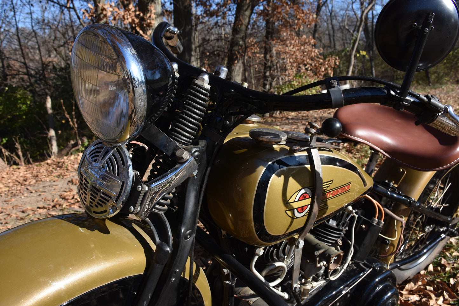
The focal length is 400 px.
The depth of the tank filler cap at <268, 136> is 81.4 cm.
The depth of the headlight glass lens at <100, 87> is 63.8 cm.
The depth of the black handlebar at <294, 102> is 73.7 cm.
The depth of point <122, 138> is 64.4 cm.
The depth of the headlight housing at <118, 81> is 61.0 cm.
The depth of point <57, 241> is 68.5 cm.
